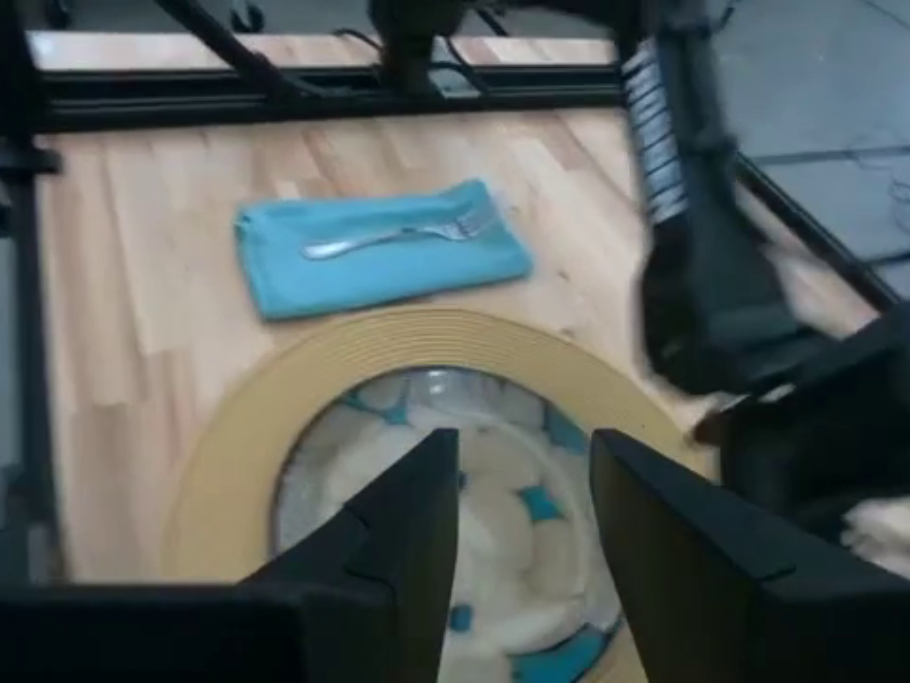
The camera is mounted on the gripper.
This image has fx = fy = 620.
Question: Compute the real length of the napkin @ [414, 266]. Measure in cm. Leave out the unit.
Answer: 23.6

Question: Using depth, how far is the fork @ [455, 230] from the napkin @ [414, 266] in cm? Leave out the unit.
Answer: 6.8

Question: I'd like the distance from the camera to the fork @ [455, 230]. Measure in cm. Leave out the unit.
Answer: 56.0

